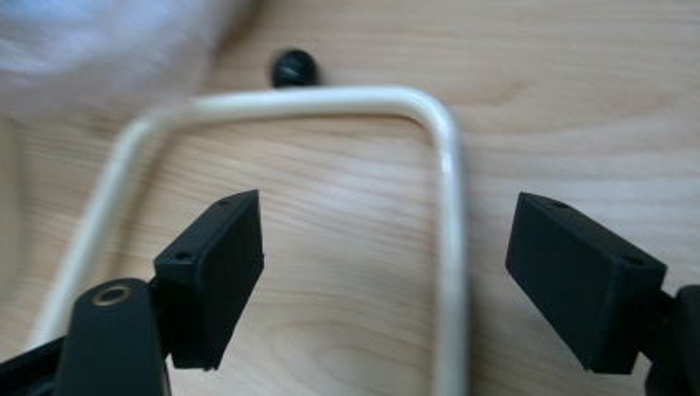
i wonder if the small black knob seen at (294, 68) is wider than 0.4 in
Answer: Yep.
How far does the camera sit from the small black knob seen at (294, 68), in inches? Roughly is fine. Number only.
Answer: 7
